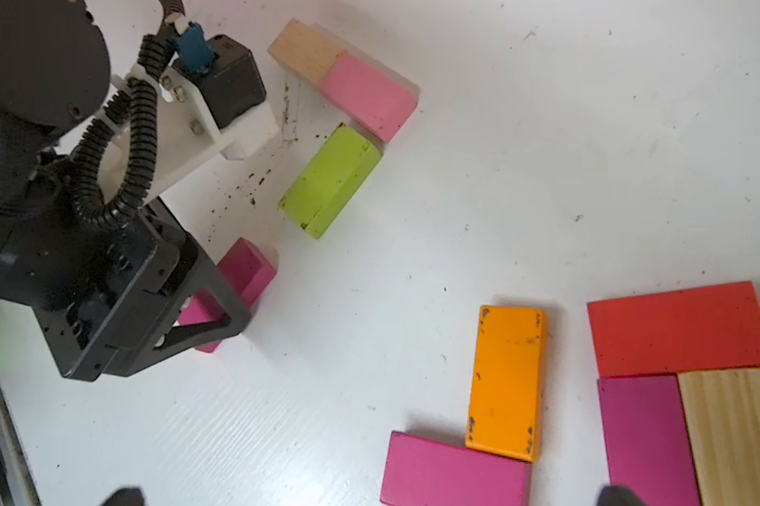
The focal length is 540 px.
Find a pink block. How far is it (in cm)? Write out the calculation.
Location: (454, 484)
Edges: (384, 471), (527, 505)
Size in pixels = sqrt((527 - 384)^2 + (505 - 471)^2) = 147 px
Real size: about 6.0 cm
Depth = focal length * real size / size in pixels = 540 * 6.0 / 147 = 22.0 cm
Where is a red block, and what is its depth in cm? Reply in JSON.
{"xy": [696, 330], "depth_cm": 20.8}
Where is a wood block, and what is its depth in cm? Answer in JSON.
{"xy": [749, 495], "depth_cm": 18.6}
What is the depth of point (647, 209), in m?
0.245
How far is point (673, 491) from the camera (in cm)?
19.5
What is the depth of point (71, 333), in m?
0.237
